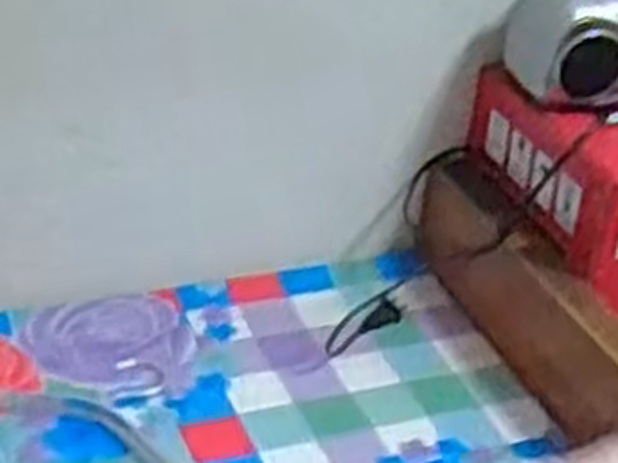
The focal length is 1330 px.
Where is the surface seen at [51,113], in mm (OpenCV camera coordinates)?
(-230, -105, 1177)

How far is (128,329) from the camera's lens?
1238 mm

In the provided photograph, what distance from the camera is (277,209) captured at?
4.217 ft

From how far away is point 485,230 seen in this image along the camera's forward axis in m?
1.273

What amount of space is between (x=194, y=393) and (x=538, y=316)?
316 millimetres

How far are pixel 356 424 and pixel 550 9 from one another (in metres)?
0.414

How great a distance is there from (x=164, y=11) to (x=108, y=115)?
0.107 meters

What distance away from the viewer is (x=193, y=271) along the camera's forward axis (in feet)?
4.198

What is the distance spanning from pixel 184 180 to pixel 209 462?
0.923 feet

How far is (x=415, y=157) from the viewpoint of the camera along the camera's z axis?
1332mm

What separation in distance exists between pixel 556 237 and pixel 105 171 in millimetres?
418

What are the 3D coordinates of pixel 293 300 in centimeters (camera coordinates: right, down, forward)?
(-1.5, 6.8, 130.8)

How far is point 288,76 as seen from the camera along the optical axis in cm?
124.8

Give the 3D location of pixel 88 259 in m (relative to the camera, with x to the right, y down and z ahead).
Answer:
(-0.207, 0.026, 1.243)

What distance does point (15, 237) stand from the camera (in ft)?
3.962

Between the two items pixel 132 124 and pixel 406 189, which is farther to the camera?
pixel 406 189

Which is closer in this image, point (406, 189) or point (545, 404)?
point (545, 404)

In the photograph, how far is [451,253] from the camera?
4.283 ft

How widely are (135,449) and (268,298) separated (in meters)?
0.254

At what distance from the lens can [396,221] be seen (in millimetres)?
1338
